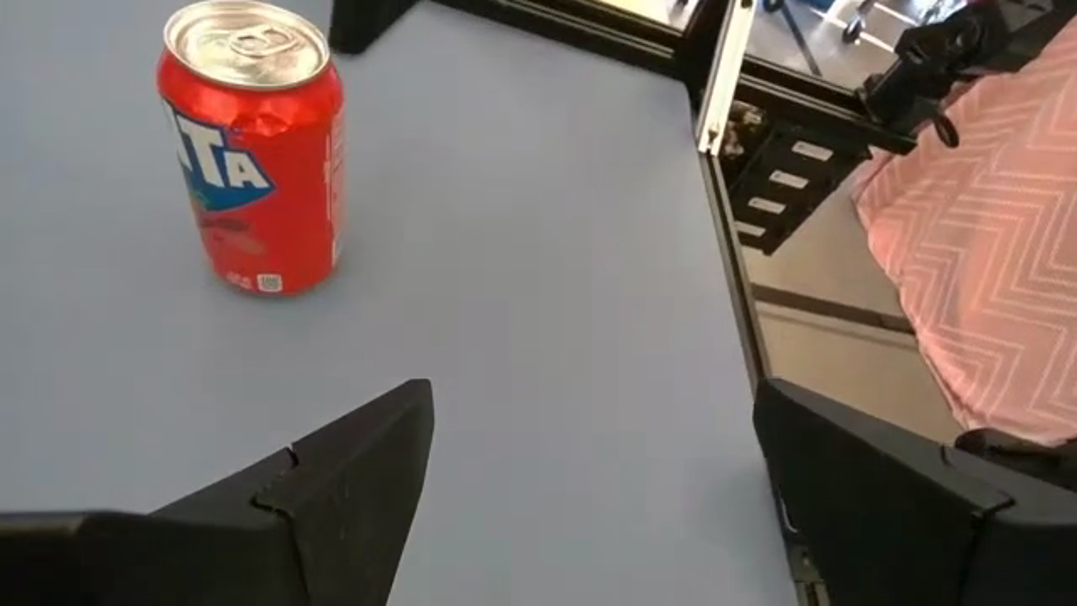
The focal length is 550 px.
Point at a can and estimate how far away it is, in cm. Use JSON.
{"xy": [248, 81], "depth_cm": 19.3}
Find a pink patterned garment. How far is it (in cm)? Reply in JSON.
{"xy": [966, 209], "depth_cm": 208.0}
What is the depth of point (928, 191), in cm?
227.5
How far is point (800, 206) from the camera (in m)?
0.722
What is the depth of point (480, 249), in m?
0.358
